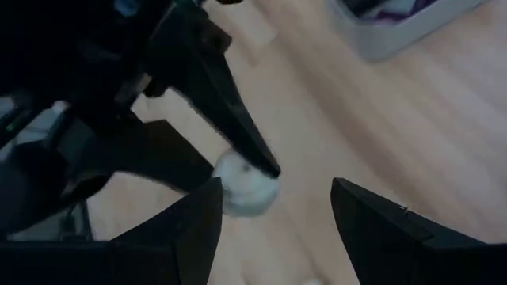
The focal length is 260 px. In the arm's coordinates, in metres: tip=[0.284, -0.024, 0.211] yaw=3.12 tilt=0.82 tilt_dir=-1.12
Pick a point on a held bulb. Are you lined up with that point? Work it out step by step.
Held bulb: at (246, 186)
Spot straight below the gripper: (348, 220)
Gap right in the image ≈ -0.015 m
Gap up in the image ≈ 0.002 m
Image right, in the arm's axes = (cos(yaw), sin(yaw)) = (cos(3.12), sin(3.12)) = (-1.000, 0.022)
Image up, in the arm's axes = (-sin(yaw), cos(yaw)) = (-0.022, -1.000)
Move = gap right × image right + gap up × image up = -0.015 × (-1.000, 0.022) + 0.002 × (-0.022, -1.000) = (0.015, -0.002) m
Target = tip + move = (0.284, -0.024) + (0.015, -0.002) = (0.299, -0.026) m
Length of the move = √(0.015² + (-0.002)²) = 0.015 m
Lined up (within 0.02 m)? 0.015 < 0.02, so yes
